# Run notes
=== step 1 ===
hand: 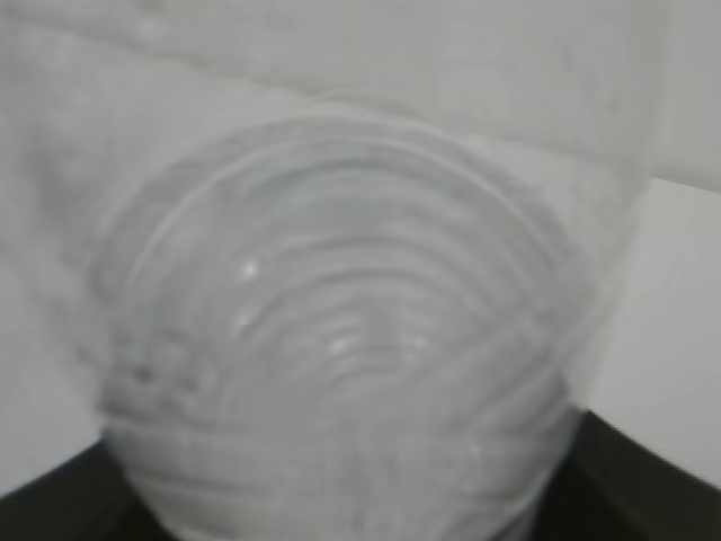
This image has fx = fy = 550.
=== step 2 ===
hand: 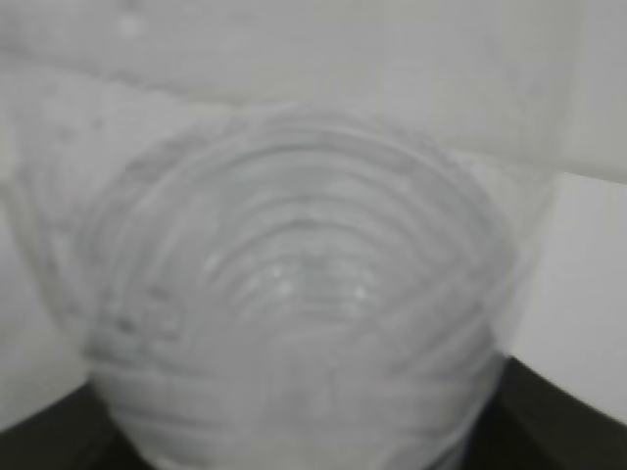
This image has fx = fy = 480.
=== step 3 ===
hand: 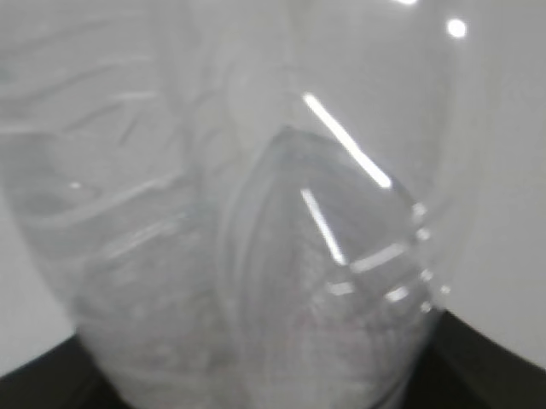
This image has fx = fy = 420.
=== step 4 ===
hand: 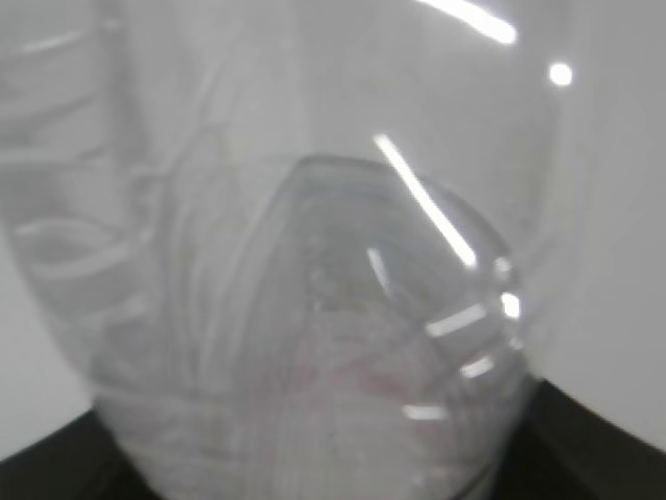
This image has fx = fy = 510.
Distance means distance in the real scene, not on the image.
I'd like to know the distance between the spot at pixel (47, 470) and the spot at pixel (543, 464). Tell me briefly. I get 63 millimetres.
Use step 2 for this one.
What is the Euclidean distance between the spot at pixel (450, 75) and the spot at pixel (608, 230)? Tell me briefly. That's roughly 172 millimetres.
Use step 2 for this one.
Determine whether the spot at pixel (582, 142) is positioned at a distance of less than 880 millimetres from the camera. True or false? True
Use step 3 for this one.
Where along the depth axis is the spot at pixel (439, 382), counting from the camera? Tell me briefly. Depth: 69 millimetres.
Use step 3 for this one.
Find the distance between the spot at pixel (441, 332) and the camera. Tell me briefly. About 80 millimetres.
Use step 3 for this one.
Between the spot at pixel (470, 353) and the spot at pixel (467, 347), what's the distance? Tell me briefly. I get 2 millimetres.
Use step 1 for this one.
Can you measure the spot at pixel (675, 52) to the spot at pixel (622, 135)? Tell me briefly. Roughly 66 millimetres.
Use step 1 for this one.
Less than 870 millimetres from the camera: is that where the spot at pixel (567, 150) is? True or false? True
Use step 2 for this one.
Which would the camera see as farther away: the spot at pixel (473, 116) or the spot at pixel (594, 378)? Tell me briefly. Farther: the spot at pixel (473, 116)
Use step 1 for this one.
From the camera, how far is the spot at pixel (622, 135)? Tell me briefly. Close to 410 millimetres.
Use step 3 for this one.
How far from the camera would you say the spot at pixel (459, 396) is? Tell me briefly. About 63 millimetres from the camera.
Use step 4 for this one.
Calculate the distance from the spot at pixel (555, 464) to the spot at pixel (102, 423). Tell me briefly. approx 64 millimetres
